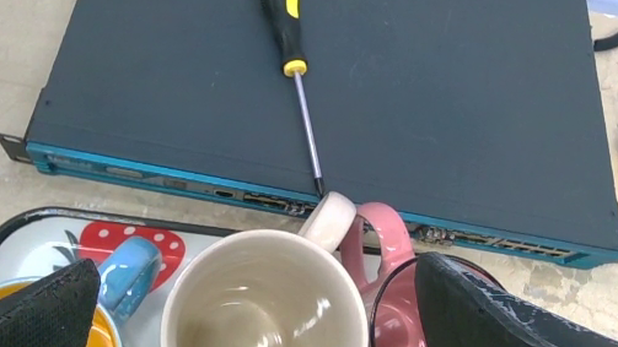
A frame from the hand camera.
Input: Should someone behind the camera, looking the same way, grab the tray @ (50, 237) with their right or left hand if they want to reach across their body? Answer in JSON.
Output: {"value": "right"}
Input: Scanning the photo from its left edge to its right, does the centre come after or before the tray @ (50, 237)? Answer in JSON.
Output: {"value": "after"}
